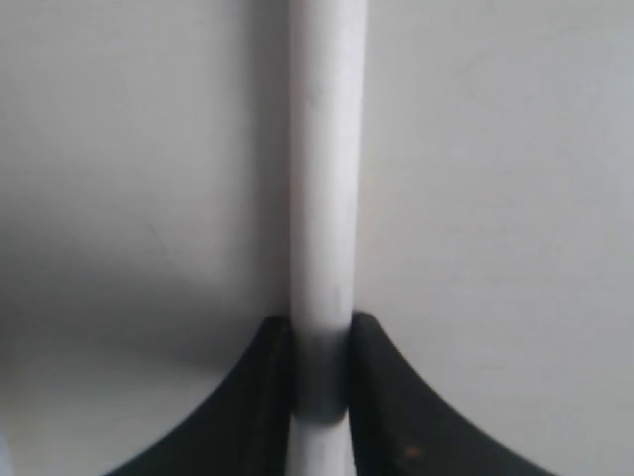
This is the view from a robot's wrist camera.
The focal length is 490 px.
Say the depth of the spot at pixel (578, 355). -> 0.119 meters.
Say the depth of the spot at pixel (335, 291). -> 0.104 meters.
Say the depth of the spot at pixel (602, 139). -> 0.099 meters.
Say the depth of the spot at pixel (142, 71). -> 0.098 meters.
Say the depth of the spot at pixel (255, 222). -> 0.109 meters.
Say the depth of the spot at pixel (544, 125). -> 0.099 meters.
